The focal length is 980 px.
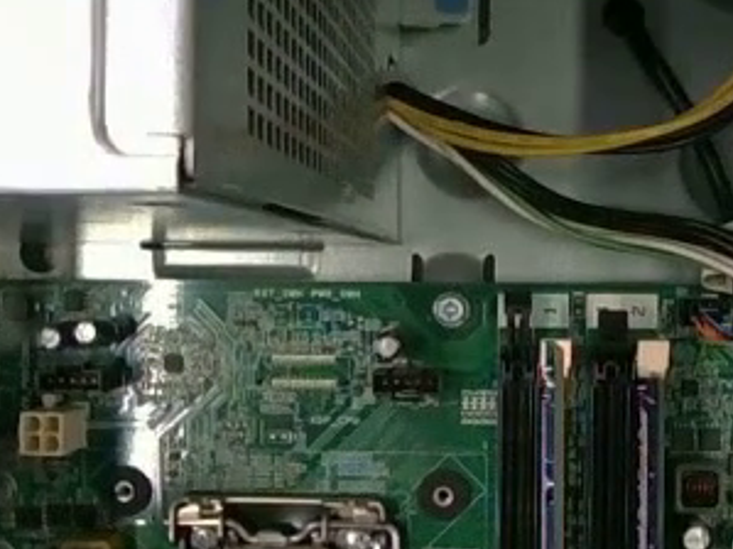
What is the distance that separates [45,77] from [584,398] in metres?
0.155

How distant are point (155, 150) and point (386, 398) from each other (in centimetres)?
14.7

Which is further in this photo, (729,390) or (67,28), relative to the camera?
(729,390)

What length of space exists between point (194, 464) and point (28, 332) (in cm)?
5.0

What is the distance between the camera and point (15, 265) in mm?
247

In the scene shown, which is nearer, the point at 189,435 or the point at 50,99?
the point at 50,99

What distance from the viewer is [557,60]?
0.761 feet

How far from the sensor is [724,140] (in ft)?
0.737

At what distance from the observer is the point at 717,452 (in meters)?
0.215

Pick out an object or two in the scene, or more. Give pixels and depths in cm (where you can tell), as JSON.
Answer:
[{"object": "black slot rails", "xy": [520, 479]}, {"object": "motherboard", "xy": [329, 359], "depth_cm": 23.0}]

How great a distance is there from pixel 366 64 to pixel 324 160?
4.8 cm

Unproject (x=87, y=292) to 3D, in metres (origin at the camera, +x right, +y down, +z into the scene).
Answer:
(-0.065, 0.004, 0.238)

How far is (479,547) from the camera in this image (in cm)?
22.4

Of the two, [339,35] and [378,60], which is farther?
[378,60]

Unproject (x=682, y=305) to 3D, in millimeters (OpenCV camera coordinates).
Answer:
(73, 7, 216)

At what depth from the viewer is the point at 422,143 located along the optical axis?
23.6 cm

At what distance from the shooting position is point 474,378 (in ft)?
0.736

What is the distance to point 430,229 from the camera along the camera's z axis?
9.28 inches
